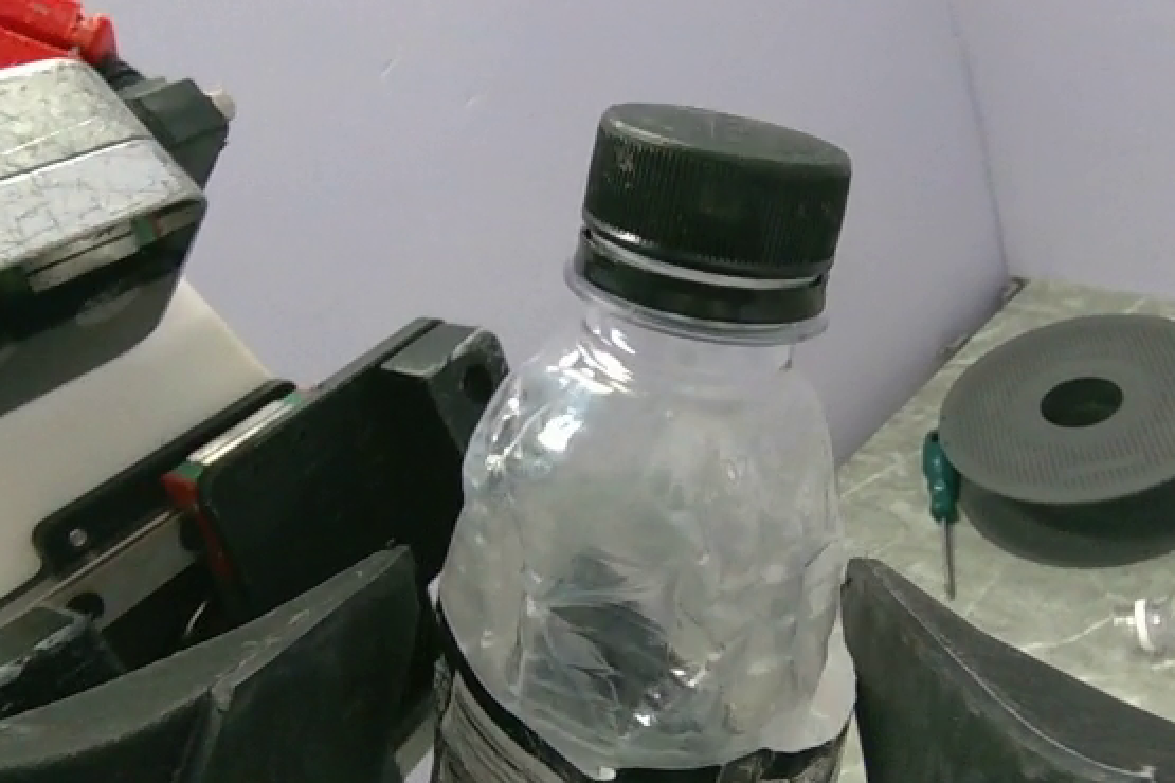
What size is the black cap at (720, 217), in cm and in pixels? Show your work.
Physical size: about 2.9 cm
Edges: (587, 191), (838, 241)
Size in pixels = sqrt((838 - 587)^2 + (241 - 191)^2) = 256 px
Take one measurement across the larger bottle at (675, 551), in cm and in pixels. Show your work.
Physical size: about 5.0 cm
Edges: (458, 528), (841, 570)
Size in pixels = sqrt((841 - 458)^2 + (570 - 528)^2) = 385 px
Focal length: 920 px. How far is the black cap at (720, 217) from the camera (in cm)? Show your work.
Distance = focal length * physical size / size in pixels = 920 * 2.9 / 256 = 10.4 cm
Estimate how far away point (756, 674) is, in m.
0.11
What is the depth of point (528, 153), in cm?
59.8
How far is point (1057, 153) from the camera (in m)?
0.79
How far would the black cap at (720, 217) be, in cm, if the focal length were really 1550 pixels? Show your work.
Distance = focal length * physical size / size in pixels = 1550 * 2.9 / 256 = 17.6 cm
